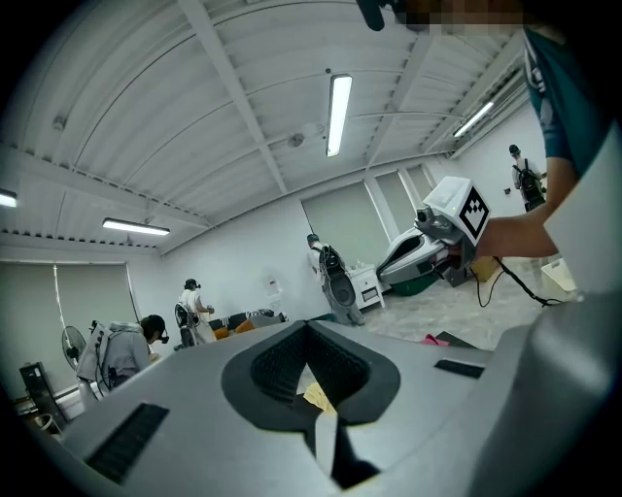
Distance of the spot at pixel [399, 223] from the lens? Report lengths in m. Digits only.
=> 3.25
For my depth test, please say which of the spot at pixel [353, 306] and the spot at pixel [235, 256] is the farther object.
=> spot at pixel [235, 256]
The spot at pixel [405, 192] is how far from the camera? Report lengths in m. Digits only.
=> 3.32
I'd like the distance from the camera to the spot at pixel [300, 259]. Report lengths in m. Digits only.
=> 3.13
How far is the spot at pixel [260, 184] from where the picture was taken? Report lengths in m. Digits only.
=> 2.71
